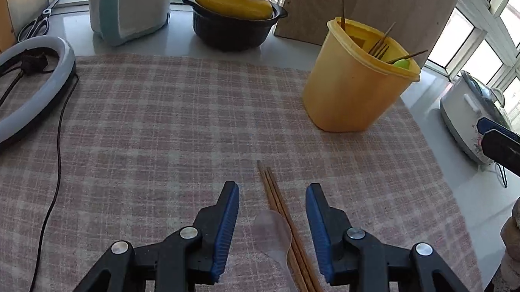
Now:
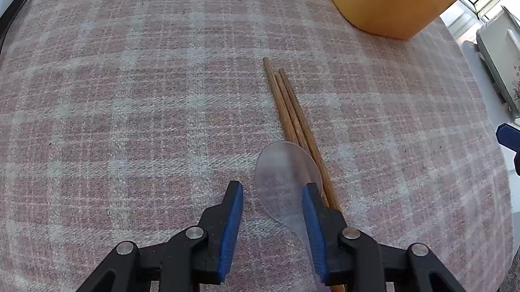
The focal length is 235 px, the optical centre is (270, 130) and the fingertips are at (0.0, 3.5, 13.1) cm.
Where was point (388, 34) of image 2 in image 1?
[347, 130]
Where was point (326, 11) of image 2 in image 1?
[300, 120]
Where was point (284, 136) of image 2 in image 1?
[269, 207]
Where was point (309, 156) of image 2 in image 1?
[285, 219]
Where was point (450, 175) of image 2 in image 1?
[394, 227]
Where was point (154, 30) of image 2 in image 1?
[188, 137]
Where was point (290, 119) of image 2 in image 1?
[273, 197]
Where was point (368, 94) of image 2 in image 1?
[326, 178]
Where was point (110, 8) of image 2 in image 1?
[153, 113]
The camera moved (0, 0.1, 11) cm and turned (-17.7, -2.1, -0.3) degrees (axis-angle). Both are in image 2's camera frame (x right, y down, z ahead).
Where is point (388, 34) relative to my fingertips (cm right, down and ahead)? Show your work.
Match in image 1: (347, 130)
Lens distortion: too large to triangulate
Depth ≈ 22.3 cm
Right of the camera ≈ 13.3 cm
Down from the camera ≈ -10.8 cm
Offset = (right, down, depth) − fingertips = (13.3, -10.8, 22.3) − (0.0, 3.5, 13.1) = (13.3, -14.3, 9.2) cm
If I closed now, would that point be between the fingertips? no
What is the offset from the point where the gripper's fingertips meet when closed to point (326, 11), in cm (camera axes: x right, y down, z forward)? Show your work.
Match in image 1: (300, 120)
Lens distortion: too large to triangulate
Depth ≈ 21.2 cm
Right of the camera ≈ 5.7 cm
Down from the camera ≈ -12.1 cm
Offset = (right, down, depth) − fingertips = (5.7, -12.1, 21.2) − (0.0, 3.5, 13.1) = (5.7, -15.6, 8.1) cm
If I closed now, would that point be between the fingertips? no
